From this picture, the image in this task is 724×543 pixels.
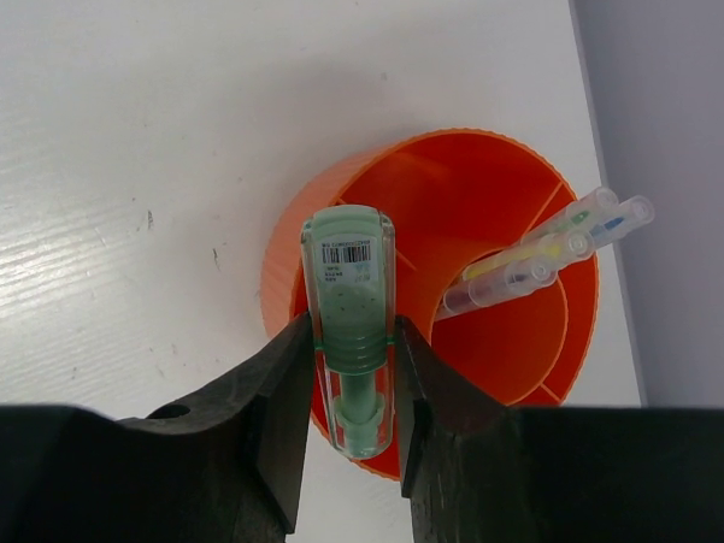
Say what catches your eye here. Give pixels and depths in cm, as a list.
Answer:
- green marker (349, 294): 13.5 cm
- orange cup (458, 135): 18.8 cm

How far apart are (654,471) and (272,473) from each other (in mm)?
67

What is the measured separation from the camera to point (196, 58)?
0.230 meters

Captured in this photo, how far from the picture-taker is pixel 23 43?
20.5cm

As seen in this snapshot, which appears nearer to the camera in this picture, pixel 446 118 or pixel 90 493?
pixel 90 493

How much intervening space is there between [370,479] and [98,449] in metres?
0.287

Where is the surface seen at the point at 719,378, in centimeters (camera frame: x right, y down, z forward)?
(28.7, 8.6, 36.9)

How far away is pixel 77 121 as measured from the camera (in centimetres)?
21.6

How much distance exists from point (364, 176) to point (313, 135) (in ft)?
0.117

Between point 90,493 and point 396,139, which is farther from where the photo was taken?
point 396,139

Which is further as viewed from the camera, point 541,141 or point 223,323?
point 541,141

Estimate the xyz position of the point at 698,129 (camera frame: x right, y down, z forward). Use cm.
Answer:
(22.6, -9.6, 30.8)

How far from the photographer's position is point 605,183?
0.360m

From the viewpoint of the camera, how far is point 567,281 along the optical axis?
23.3 centimetres

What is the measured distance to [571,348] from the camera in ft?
0.750

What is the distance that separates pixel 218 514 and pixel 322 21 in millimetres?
250

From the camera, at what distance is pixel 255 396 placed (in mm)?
84

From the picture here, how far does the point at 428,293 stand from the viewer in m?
0.168
